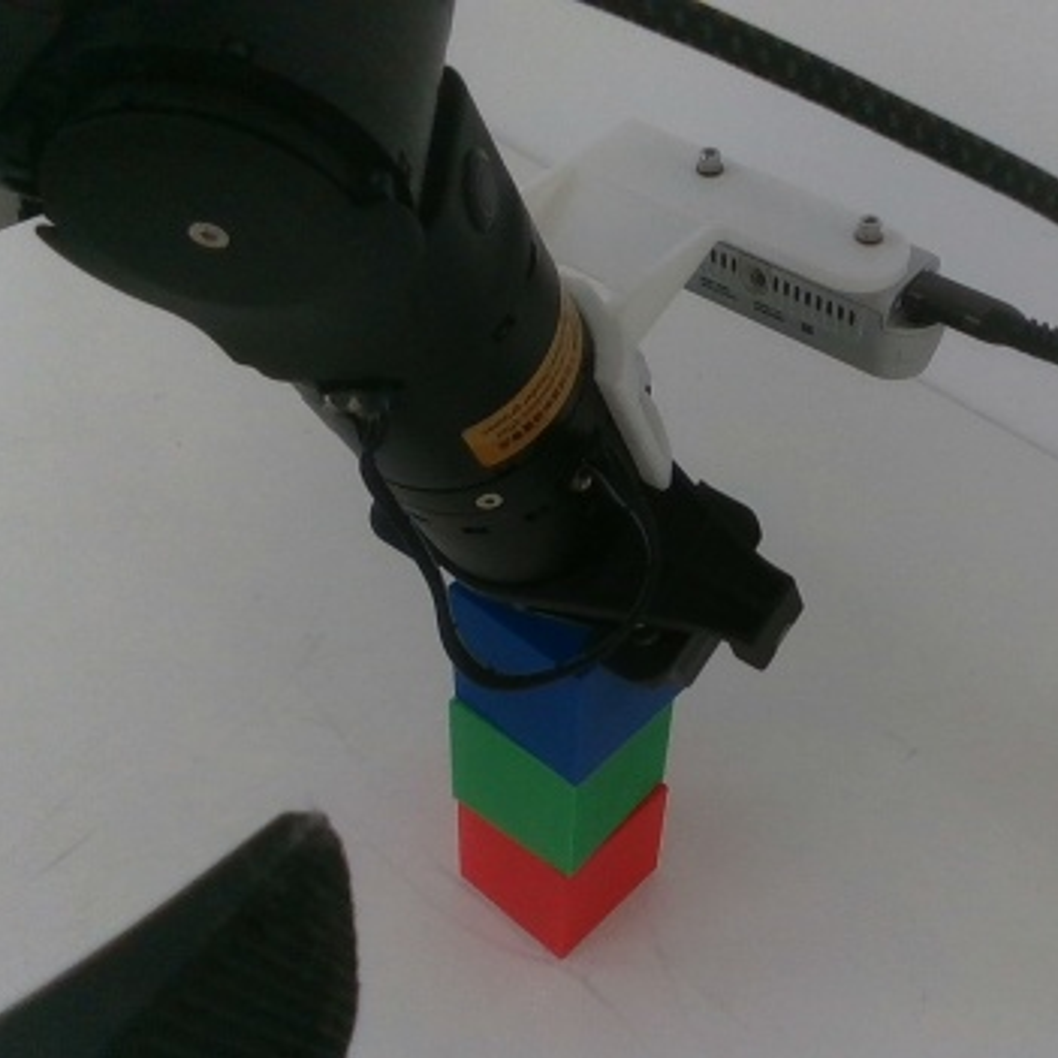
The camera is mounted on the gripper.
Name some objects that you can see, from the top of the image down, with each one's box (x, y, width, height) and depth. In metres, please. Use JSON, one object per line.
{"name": "green cube", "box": [449, 699, 223, 175], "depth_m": 0.422}
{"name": "red cube", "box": [458, 784, 208, 175], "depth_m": 0.460}

